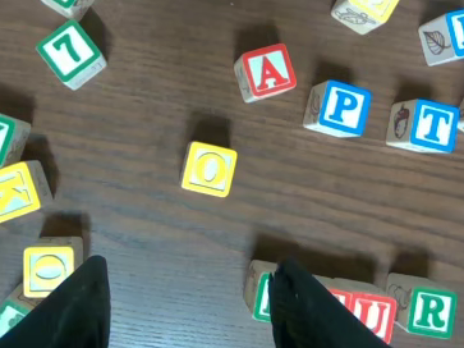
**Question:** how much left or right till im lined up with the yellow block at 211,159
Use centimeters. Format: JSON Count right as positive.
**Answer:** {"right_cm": 1.6}

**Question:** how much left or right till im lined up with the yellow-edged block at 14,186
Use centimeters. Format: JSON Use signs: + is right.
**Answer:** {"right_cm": -10.3}

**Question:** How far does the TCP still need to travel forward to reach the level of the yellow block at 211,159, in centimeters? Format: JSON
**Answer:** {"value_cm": 15.4}

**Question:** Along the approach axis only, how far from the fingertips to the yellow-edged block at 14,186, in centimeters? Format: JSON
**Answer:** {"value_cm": 13.8}

